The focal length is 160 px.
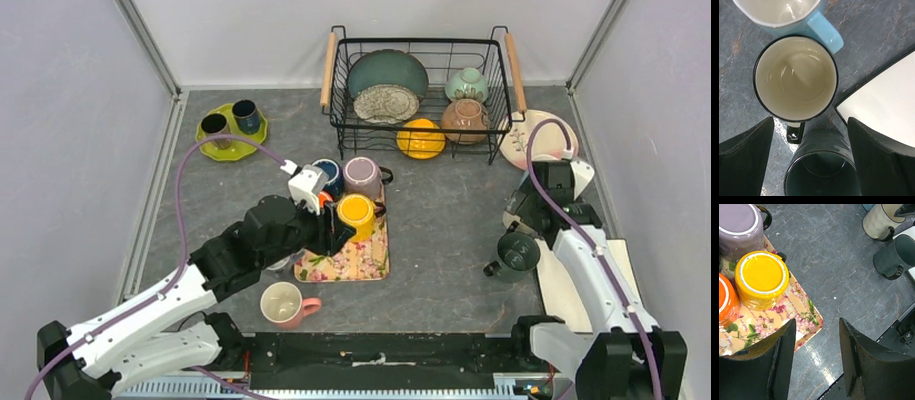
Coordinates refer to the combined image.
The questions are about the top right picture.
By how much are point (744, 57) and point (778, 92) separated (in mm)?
88

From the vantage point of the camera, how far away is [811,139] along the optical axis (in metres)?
0.210

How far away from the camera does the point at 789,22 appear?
13.1 cm

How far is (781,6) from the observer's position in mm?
230

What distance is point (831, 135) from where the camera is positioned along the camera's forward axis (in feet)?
0.728

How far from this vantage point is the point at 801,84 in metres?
0.246

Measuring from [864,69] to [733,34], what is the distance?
0.681 ft

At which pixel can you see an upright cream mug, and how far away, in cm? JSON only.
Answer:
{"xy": [796, 78], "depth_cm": 24.5}

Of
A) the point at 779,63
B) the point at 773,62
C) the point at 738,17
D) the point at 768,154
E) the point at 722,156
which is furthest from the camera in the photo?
the point at 738,17

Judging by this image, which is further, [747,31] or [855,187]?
[747,31]

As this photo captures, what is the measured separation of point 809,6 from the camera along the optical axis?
0.753 ft

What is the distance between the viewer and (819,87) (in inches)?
9.61

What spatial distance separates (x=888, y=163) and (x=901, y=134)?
0.635 ft

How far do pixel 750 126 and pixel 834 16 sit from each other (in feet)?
0.712

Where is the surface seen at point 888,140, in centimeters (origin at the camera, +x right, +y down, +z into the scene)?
(4.0, 2.4, 9.0)

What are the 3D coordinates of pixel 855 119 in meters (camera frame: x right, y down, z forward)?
(0.032, 0.018, 0.134)

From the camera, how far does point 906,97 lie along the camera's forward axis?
0.230m

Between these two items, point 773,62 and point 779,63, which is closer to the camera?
point 773,62
